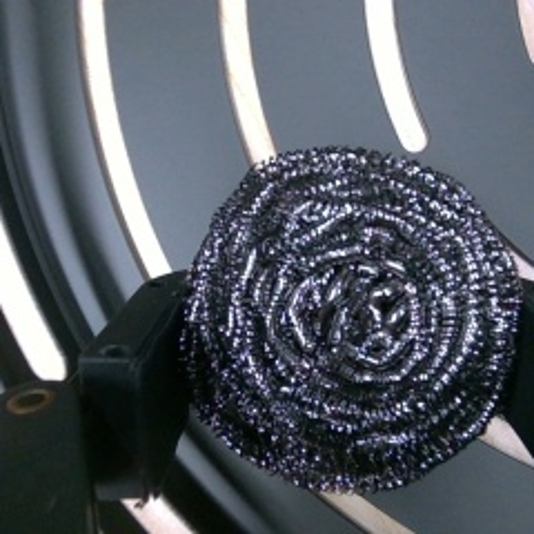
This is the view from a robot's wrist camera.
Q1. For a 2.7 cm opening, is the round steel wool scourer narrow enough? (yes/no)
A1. No

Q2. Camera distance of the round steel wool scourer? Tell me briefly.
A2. 6.2 cm from the camera.

